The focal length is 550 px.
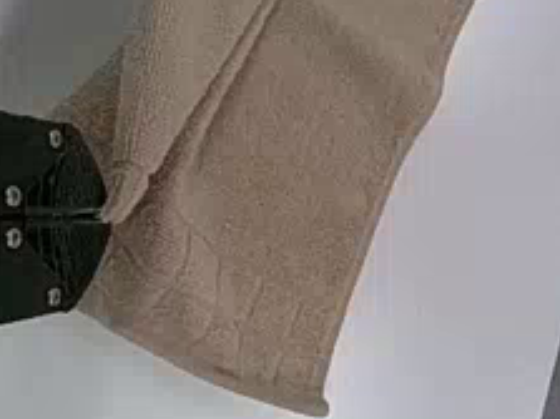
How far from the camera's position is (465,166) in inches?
14.74

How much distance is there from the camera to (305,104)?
305 millimetres

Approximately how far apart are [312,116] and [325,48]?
0.130 ft

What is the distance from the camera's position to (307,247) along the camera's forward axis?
0.30 m

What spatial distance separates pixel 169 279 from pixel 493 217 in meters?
0.25

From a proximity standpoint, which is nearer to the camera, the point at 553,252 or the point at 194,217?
the point at 194,217

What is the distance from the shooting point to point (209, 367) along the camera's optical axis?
27.4cm

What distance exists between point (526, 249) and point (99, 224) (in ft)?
1.08

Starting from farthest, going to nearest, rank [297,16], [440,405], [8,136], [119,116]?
1. [440,405]
2. [297,16]
3. [119,116]
4. [8,136]

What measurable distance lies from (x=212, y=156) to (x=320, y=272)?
8.9 cm

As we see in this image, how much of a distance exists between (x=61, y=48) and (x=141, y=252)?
99 mm

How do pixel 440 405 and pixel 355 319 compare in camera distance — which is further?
pixel 440 405

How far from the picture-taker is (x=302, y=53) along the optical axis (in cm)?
30.4

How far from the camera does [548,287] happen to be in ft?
1.38

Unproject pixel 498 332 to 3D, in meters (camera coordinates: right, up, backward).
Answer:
(0.161, -0.091, -0.395)

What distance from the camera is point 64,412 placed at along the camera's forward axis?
0.25 metres

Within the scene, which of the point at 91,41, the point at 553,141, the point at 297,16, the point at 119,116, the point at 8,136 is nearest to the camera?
the point at 8,136

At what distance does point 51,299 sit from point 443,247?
26.7cm

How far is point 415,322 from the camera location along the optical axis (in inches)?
14.06

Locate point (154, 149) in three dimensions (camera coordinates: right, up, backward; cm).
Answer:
(-5.0, 2.4, -22.1)

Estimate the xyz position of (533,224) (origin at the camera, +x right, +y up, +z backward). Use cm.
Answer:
(19.4, -1.2, -41.1)

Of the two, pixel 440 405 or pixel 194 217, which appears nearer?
pixel 194 217

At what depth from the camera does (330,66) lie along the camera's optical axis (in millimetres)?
312
